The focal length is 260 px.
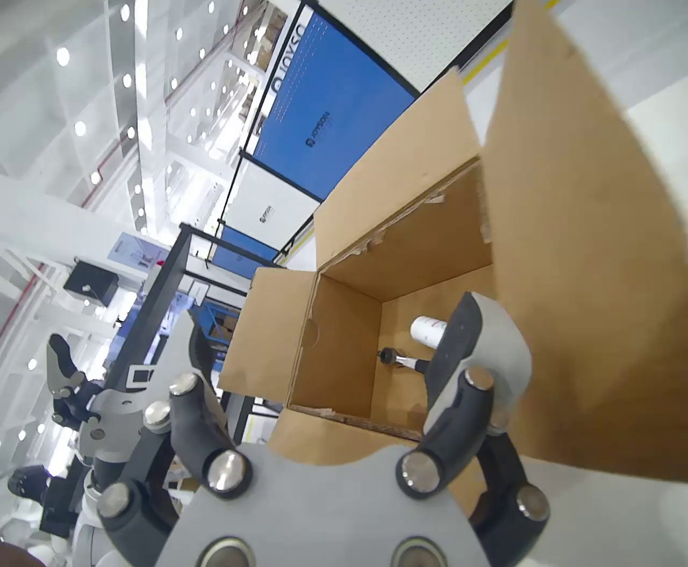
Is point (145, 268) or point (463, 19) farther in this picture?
point (145, 268)

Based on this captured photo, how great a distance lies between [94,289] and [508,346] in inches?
158.79

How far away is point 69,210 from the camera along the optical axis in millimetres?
2979

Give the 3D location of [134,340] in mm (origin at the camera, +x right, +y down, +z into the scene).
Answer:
(-508, 151, 650)

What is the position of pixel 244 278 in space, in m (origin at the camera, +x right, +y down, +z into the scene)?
(-1.401, -0.018, 4.021)

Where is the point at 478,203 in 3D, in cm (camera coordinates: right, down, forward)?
(14.9, -8.1, 26.8)

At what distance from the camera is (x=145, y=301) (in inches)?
27.04

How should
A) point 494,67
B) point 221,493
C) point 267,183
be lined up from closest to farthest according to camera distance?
point 221,493
point 494,67
point 267,183

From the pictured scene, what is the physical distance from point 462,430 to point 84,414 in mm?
310

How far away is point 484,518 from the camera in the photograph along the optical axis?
6.5 cm

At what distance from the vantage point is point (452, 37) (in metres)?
1.619

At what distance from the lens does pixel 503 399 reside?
0.242 feet

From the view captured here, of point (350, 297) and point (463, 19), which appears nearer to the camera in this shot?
point (350, 297)

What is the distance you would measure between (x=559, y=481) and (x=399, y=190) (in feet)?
1.065

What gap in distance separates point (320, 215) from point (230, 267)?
3.680 m

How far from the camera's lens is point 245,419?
2.359 ft

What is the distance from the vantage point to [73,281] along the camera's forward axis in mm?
2851

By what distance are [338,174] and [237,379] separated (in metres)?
2.483

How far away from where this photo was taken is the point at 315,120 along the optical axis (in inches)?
85.43

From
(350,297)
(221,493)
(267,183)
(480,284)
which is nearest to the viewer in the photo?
(221,493)

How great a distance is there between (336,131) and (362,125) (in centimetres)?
23.4

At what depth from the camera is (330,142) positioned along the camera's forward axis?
230.9 centimetres

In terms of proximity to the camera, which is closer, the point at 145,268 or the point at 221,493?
the point at 221,493
